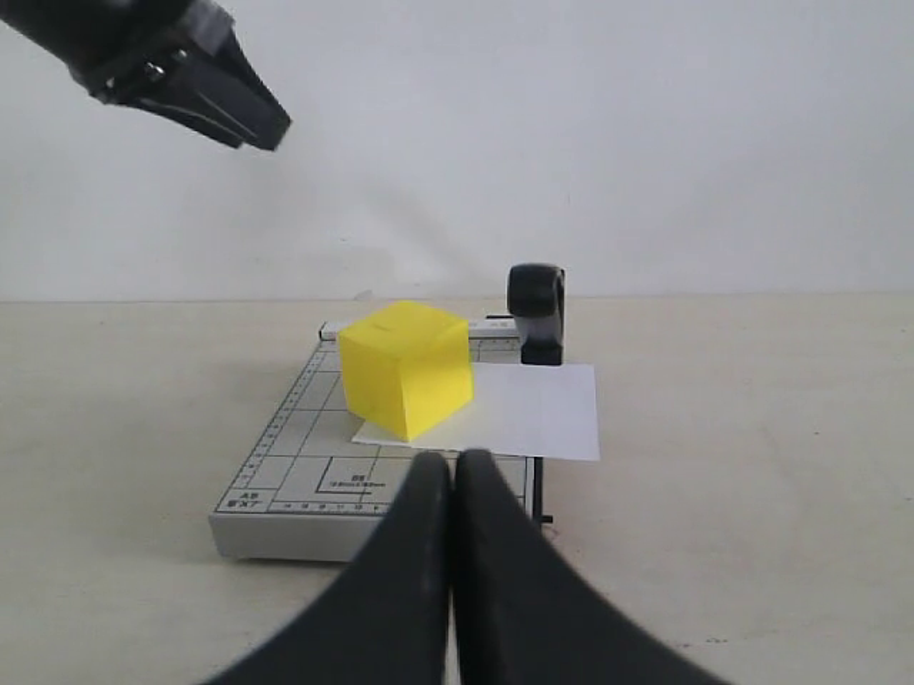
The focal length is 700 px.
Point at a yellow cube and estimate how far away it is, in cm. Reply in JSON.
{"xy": [404, 356], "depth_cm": 41.0}
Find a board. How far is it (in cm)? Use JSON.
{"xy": [309, 495], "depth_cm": 39.4}
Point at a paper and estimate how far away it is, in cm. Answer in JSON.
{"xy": [529, 410], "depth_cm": 45.0}
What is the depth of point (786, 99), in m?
0.59
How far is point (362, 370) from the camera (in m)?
0.44
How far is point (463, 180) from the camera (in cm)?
65.6
